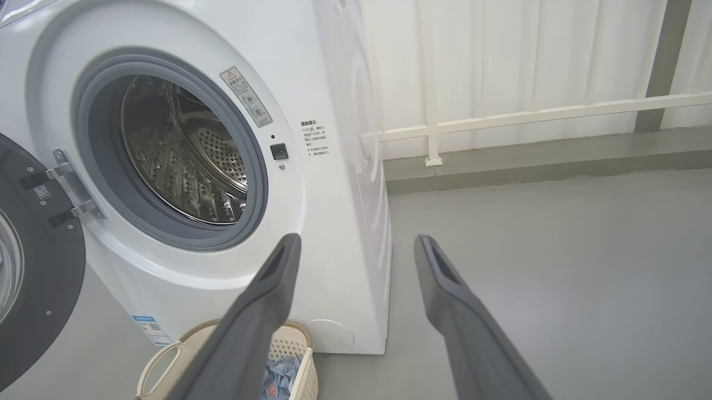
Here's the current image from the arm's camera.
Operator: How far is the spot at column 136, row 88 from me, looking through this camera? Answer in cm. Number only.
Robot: 49.7
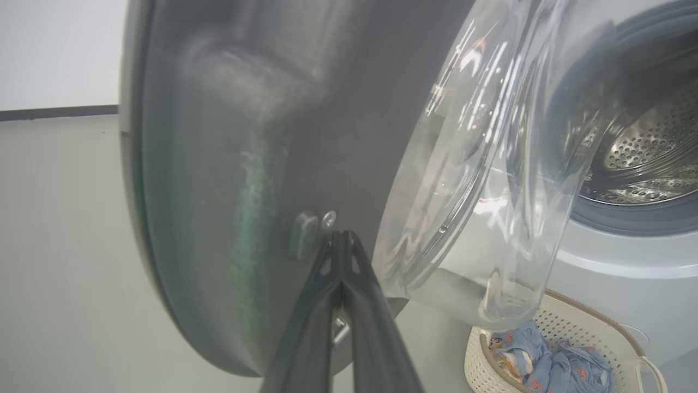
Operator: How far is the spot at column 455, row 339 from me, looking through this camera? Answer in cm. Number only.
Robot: 55.0
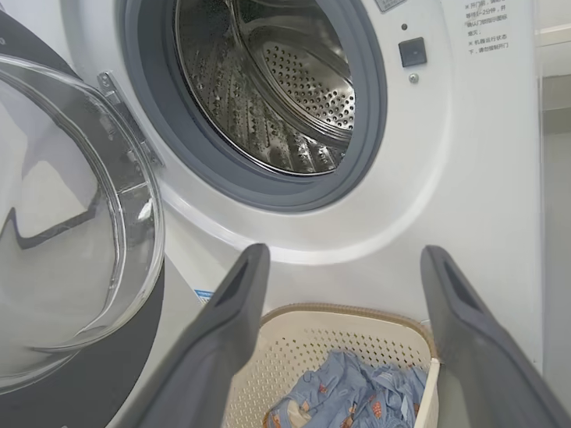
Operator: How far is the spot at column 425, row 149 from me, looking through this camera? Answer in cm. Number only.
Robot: 35.8
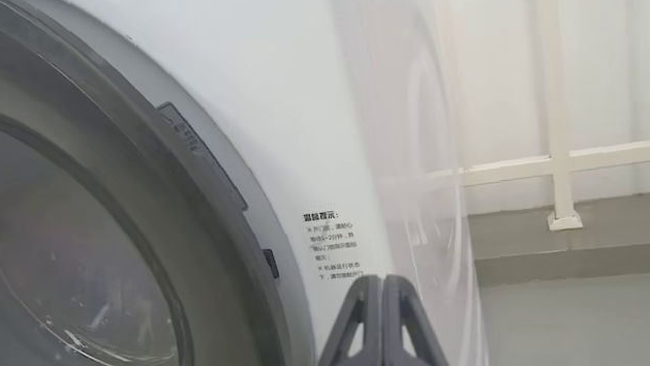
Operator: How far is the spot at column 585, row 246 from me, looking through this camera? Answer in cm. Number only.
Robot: 95.9
